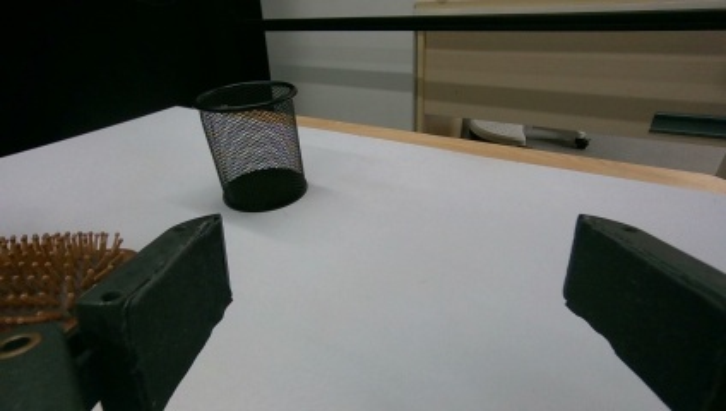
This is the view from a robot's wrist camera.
Estimate the extra distance from the camera to the spot at (221, 36) compared with the spot at (636, 100).
Answer:
The gap is 295 mm.
Check which of the spot at (221, 129) and the spot at (189, 389) is farther from the camera.
Answer:
The spot at (221, 129) is further away.
What is the distance between the camera and the spot at (187, 178)?
Answer:
That's 414 mm.
Is it more than 90 mm from the camera to the spot at (463, 357)? Yes or no?
Answer:
yes
Is the spot at (637, 24) at less than 700 mm from the camera? Yes or no?
Answer:
no
Estimate the true distance between the spot at (189, 389) and the spot at (463, 357).
Answer:
I get 142 mm.
Distance, the spot at (187, 178) to the spot at (221, 36)?
Answer:
1278 mm or so.
